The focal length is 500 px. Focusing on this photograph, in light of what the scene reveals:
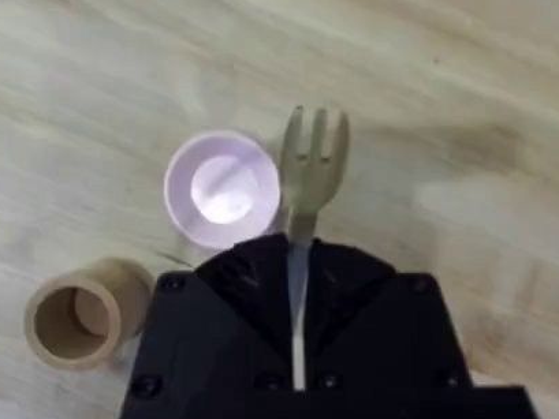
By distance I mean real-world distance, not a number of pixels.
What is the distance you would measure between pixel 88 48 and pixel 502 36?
0.289 meters

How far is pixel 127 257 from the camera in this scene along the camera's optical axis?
1.166 ft

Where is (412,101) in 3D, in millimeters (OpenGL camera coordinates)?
(93, 76, -349)

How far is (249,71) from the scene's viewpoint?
0.349m

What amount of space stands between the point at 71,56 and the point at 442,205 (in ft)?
0.915

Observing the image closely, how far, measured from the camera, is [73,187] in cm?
35.4

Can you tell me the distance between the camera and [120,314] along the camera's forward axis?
0.300 metres

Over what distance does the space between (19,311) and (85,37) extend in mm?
198

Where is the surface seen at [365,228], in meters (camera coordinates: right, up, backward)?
(0.061, -0.014, -0.354)

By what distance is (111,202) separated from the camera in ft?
1.161

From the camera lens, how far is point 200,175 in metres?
0.347

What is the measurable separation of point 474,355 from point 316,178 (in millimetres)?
239

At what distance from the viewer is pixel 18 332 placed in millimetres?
358

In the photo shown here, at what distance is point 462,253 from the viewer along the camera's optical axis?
35.4 cm

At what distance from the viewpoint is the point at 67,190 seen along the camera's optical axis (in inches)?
13.93

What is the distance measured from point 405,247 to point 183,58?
0.672 ft

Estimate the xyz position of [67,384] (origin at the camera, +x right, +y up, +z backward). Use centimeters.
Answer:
(-15.0, -12.4, -35.9)

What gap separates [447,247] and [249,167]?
0.152 m
